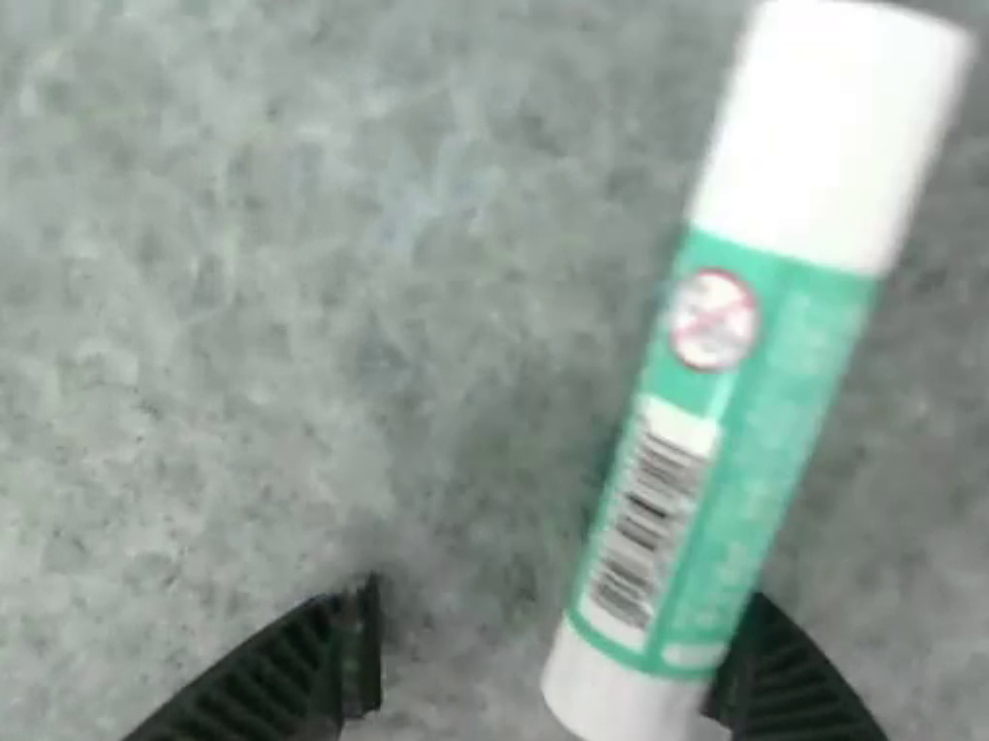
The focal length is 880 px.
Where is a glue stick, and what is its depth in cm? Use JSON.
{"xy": [757, 351], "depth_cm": 9.1}
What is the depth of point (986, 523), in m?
0.119
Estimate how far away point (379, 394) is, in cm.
11.0
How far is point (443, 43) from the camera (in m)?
0.096
